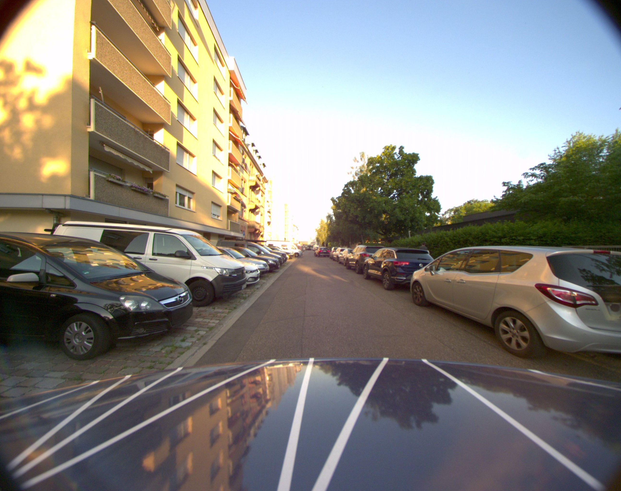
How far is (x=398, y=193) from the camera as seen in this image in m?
25.7

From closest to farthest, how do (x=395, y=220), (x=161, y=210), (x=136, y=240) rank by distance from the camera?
(x=136, y=240) < (x=161, y=210) < (x=395, y=220)

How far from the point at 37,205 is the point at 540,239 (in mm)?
17916

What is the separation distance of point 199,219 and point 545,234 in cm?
1978

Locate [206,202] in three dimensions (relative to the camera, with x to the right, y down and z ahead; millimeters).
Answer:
(-8586, -3585, 18315)

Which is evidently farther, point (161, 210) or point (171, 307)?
point (161, 210)

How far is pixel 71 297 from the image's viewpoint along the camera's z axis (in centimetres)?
298

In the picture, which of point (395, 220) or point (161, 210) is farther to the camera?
point (395, 220)

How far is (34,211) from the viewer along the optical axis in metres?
7.20

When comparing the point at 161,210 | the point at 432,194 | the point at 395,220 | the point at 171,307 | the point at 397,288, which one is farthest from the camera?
the point at 432,194

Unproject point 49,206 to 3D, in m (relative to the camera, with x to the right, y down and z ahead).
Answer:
(-8.42, -1.24, 7.19)

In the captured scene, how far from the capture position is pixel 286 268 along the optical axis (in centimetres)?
1700

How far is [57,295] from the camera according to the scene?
298cm

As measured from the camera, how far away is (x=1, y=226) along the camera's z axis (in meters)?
7.98

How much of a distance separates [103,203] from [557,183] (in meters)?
18.7

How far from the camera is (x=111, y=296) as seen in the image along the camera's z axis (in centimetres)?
319

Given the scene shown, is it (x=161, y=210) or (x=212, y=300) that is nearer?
(x=212, y=300)

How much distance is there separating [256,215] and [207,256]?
30643mm

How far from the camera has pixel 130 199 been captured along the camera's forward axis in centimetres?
1016

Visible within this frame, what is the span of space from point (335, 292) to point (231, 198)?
18.9m

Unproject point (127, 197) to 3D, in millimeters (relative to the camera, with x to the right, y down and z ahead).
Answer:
(-8234, -2150, 9996)

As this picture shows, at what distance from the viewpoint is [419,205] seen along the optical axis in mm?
23393

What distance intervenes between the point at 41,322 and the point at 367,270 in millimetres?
9439
